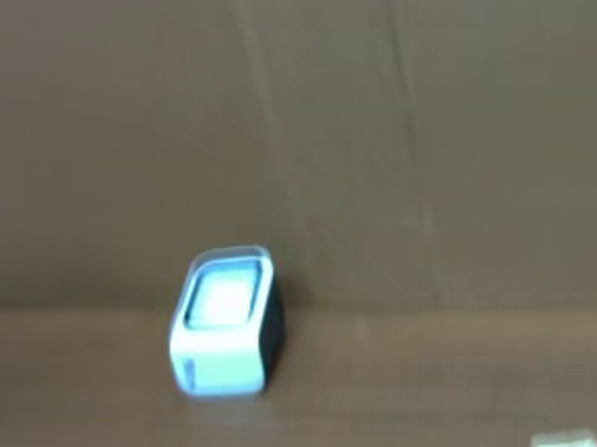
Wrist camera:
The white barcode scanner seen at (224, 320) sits 645 mm from the camera.
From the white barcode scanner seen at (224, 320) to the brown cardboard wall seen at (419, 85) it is 284 mm.
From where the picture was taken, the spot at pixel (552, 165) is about 578 mm away.
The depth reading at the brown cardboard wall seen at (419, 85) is 598 mm.
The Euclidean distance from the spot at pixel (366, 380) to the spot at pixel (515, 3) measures 357 mm.
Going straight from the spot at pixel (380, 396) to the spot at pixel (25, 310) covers 577 mm.
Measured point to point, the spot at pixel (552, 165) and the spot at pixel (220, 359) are 353 mm apart.
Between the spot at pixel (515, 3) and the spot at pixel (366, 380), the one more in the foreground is the spot at pixel (515, 3).
